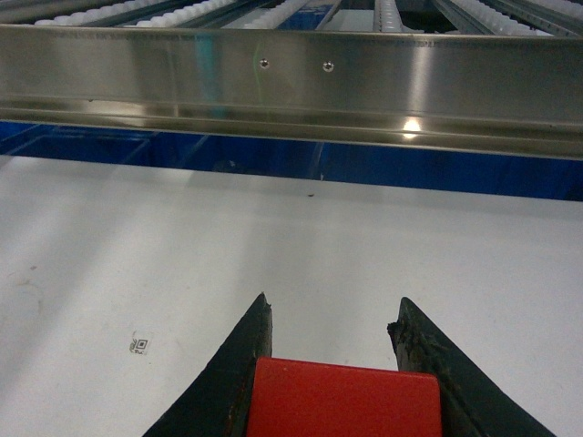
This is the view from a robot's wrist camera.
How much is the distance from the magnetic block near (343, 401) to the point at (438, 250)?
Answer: About 0.334 meters.
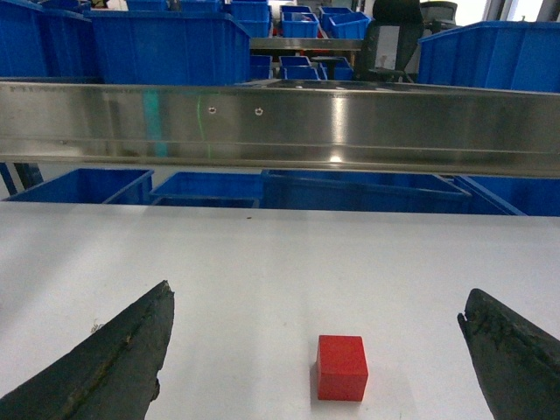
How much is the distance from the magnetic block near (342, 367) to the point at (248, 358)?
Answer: About 0.087 meters.
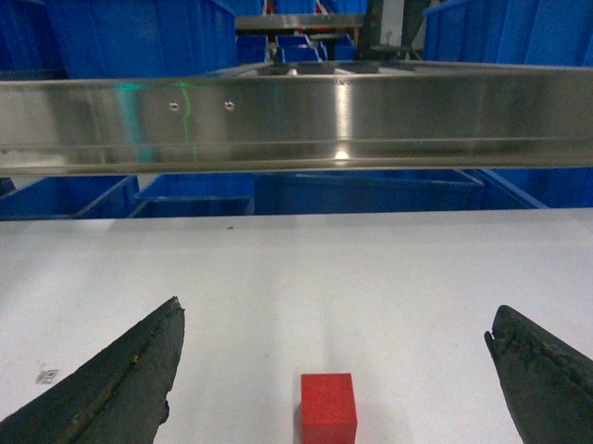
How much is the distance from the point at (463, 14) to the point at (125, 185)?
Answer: About 1.160 meters.
